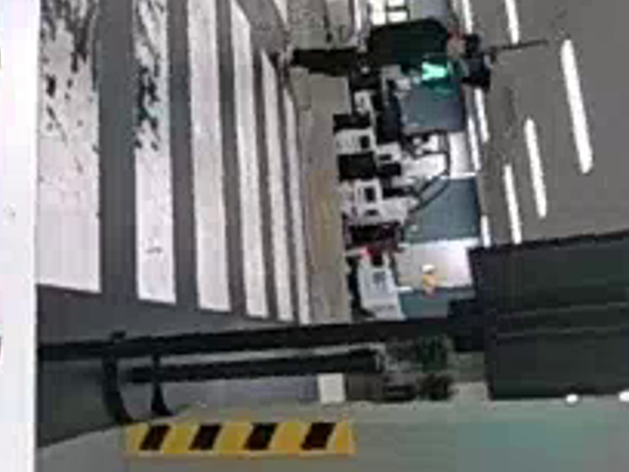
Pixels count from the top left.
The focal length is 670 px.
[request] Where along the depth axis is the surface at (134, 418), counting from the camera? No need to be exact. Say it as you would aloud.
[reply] two hundred thirty-five centimetres
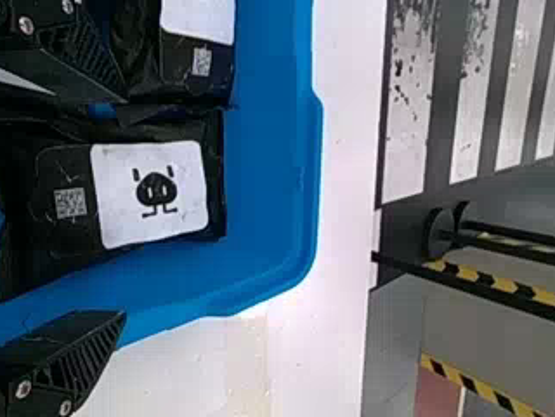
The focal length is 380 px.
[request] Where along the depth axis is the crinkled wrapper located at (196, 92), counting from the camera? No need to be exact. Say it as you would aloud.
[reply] twenty-one centimetres
